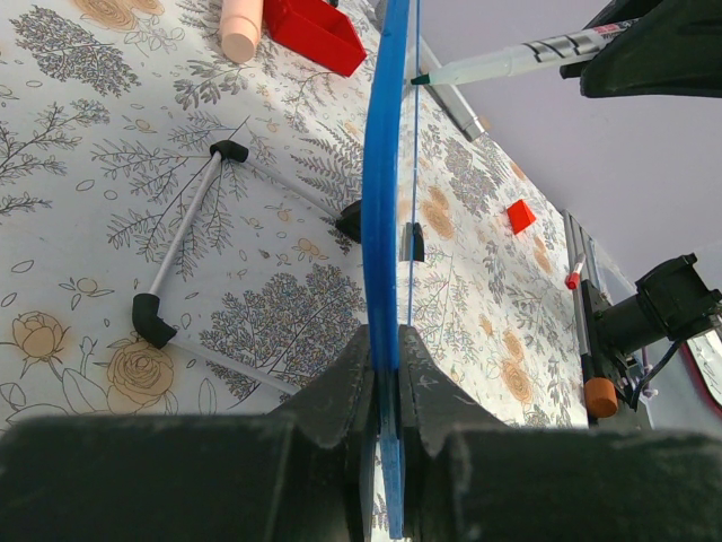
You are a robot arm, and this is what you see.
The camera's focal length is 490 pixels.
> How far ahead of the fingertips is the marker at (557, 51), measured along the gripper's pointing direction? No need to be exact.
Around 9 cm forward.
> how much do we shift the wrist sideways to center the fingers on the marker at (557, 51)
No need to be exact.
It comes to 6 cm right.
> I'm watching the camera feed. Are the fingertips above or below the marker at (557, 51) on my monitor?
The fingertips appear below the marker at (557, 51) in the 2D image.
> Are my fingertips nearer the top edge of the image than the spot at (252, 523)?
Yes.
